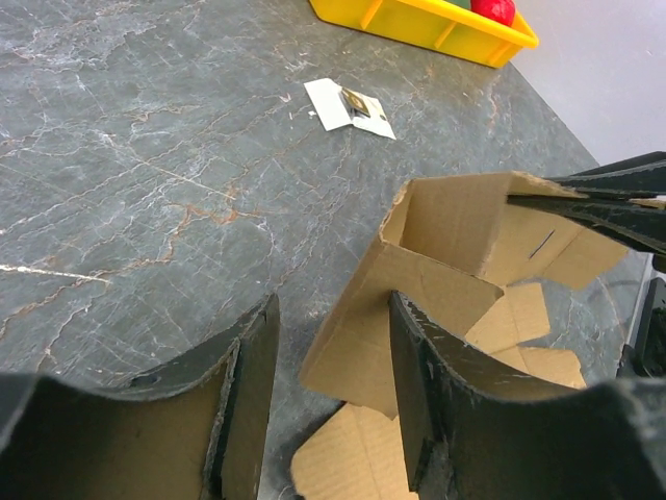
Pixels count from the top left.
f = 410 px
> distance from camera to the surface at (514, 120) (m)? Format: JSON
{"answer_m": 0.555}
> distance from camera to the surface at (16, 185) (m)? Format: JSON
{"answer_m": 0.194}
> distance from camera to the surface at (641, 244) (m)? Format: JSON
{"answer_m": 0.202}
> distance from camera to the surface at (48, 201) (m)? Format: JSON
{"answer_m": 0.198}
